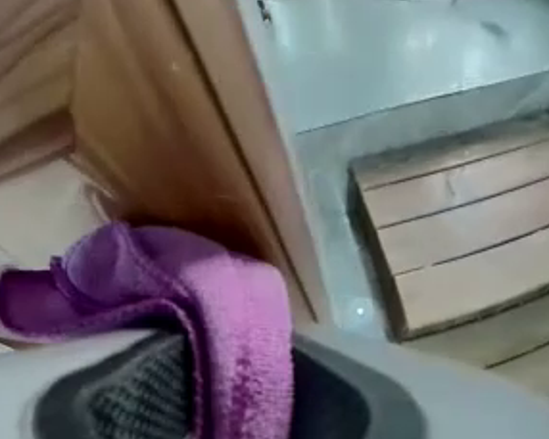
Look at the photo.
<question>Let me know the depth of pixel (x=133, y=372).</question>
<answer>7.0 centimetres</answer>
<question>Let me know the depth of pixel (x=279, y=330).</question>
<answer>9.8 centimetres</answer>
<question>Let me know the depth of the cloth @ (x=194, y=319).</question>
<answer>8.9 centimetres</answer>
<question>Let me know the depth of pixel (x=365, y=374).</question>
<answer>7.6 centimetres</answer>
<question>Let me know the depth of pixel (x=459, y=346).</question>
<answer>48.9 centimetres</answer>
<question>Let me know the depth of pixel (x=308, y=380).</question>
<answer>9.0 centimetres</answer>
